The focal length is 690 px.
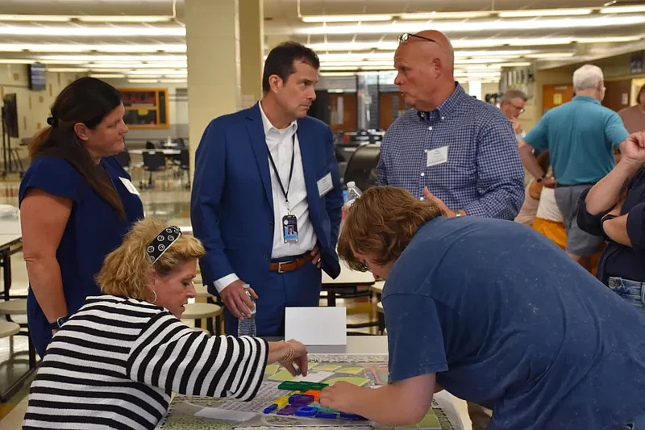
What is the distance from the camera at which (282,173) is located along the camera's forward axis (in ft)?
8.84

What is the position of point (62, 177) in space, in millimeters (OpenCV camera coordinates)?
(-835, -122, 2229)

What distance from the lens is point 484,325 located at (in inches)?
55.6

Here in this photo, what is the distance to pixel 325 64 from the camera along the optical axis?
22203 mm

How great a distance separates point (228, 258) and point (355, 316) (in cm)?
287

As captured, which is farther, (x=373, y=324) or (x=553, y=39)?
(x=553, y=39)

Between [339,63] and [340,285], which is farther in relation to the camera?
[339,63]

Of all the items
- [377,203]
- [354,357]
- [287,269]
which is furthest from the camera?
[287,269]

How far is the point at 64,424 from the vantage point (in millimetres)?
1589

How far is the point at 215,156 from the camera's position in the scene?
2.63 m

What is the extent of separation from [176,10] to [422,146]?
8935mm

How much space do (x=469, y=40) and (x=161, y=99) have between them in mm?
19166

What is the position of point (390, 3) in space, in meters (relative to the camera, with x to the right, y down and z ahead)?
(1.04, -3.21, 10.55)

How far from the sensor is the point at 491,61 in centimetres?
2084

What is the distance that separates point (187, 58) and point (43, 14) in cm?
536

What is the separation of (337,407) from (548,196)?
434 cm

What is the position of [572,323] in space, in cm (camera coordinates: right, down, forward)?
(50, 22, 140)

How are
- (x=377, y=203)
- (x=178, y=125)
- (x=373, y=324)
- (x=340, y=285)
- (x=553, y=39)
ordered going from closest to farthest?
1. (x=377, y=203)
2. (x=340, y=285)
3. (x=373, y=324)
4. (x=553, y=39)
5. (x=178, y=125)

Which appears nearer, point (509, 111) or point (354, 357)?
point (354, 357)

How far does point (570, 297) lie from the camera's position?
143cm

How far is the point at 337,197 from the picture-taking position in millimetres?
2943

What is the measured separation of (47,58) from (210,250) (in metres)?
19.0

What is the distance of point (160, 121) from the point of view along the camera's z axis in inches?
1227
